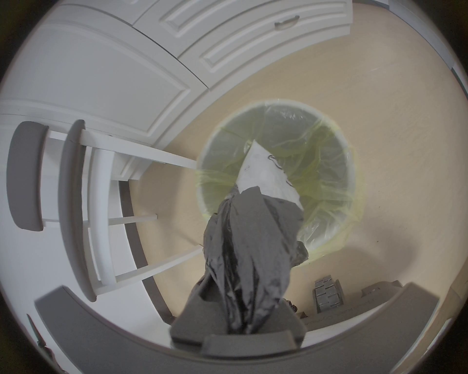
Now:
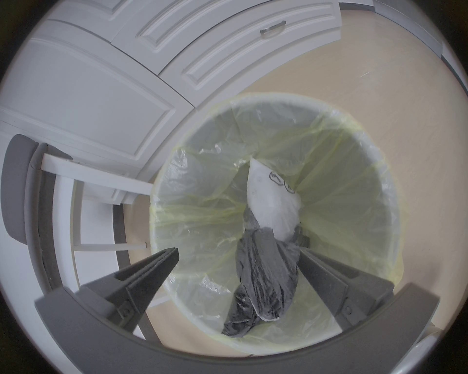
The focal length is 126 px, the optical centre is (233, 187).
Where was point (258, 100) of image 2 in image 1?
[279, 104]
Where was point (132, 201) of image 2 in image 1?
[139, 176]
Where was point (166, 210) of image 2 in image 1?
[205, 173]
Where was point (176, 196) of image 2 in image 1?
[214, 162]
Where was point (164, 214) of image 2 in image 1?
[204, 176]
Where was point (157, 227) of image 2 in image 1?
[199, 185]
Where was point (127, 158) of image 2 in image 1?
[140, 134]
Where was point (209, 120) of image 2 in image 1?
[245, 111]
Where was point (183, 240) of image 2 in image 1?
[217, 195]
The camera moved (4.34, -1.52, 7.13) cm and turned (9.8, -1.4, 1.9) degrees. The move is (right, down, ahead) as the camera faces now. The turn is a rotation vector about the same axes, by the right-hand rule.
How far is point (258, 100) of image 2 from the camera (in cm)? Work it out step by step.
Match in image 1: (279, 104)
Lens distortion: too large to triangulate
Depth by eye ~ 9.7 cm
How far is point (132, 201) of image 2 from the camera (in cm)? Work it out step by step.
Match in image 1: (139, 176)
Lens distortion: too large to triangulate
Depth by eye ~ 72.5 cm
